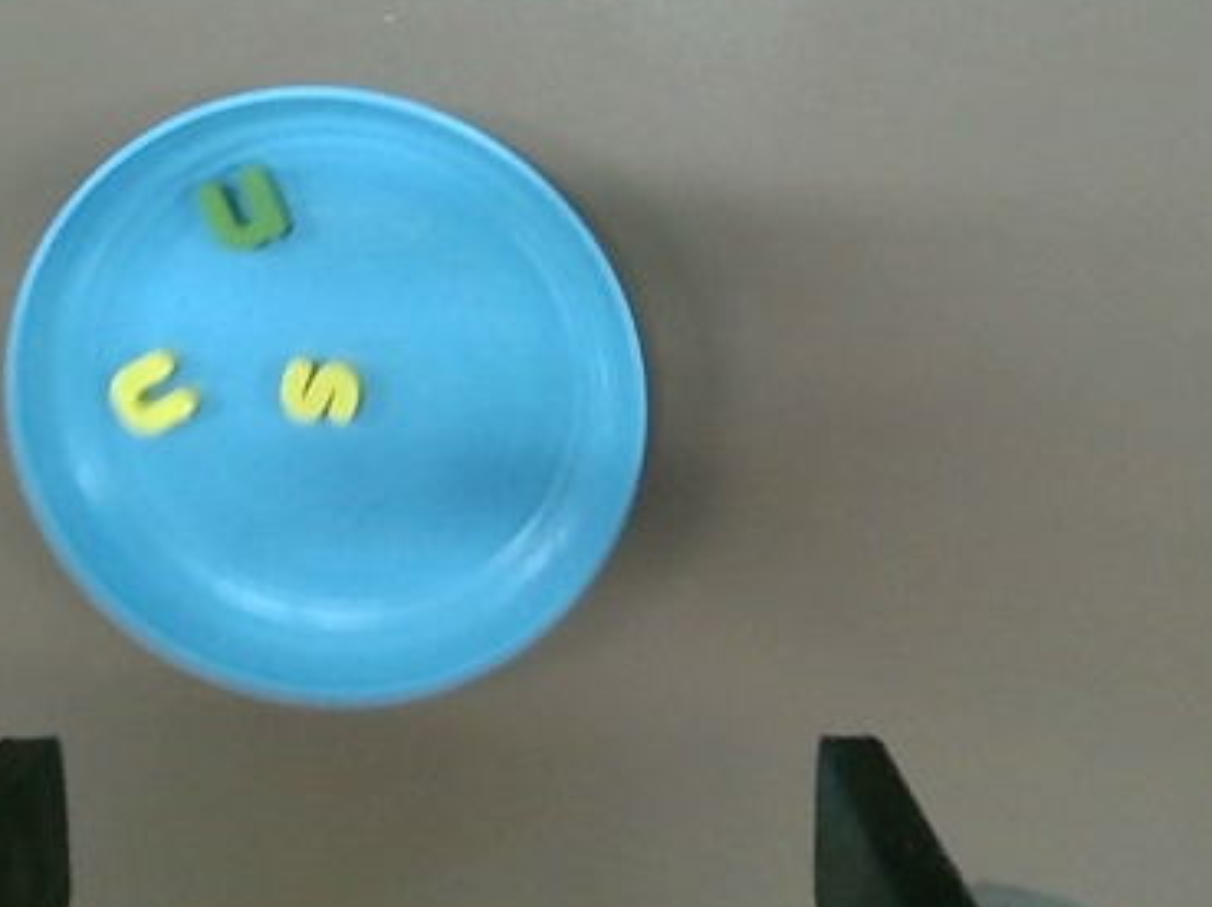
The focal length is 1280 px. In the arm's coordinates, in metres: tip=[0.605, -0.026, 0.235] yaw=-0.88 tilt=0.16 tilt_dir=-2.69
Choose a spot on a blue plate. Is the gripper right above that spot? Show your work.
Blue plate: at (454, 547)
Where the gripper would land: (521, 294)
Error right in the image: about -0.023 m
Error up in the image: about -0.084 m
Image right, in the arm's axes = (cos(yaw), sin(yaw)) = (cos(-0.88), sin(-0.88)) = (0.637, -0.771)
Image up, in the arm's axes = (-sin(yaw), cos(yaw)) = (0.771, 0.637)
Move = error right * image right + error up * image up = -0.023 * (0.637, -0.771) + (-0.084) * (0.771, 0.637) = (-0.079, -0.036) m
Target = tip + move = (0.605, -0.026) + (-0.079, -0.036) = (0.526, -0.062) m
Distance to move = sqrt((-0.079)^2 + (-0.036)^2) = 0.087 m
Lined up (within 0.02 m)? 0.087 >= 0.02, so no
